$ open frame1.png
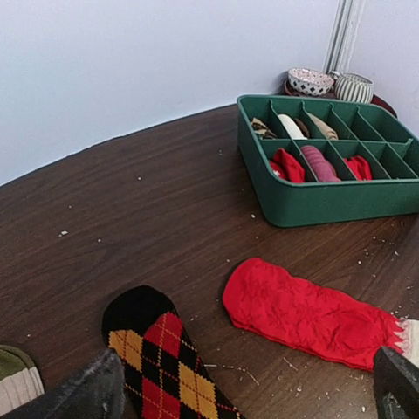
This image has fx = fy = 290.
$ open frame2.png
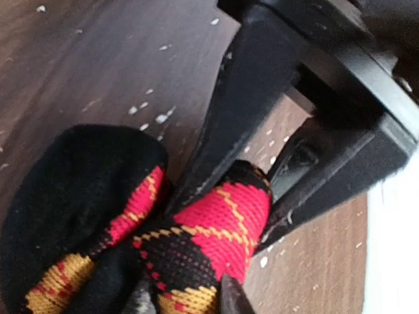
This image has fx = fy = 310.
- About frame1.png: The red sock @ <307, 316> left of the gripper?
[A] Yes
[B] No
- B
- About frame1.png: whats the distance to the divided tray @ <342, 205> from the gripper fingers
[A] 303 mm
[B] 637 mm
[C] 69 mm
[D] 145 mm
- A
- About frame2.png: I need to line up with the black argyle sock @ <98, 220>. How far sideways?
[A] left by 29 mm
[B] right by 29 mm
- A
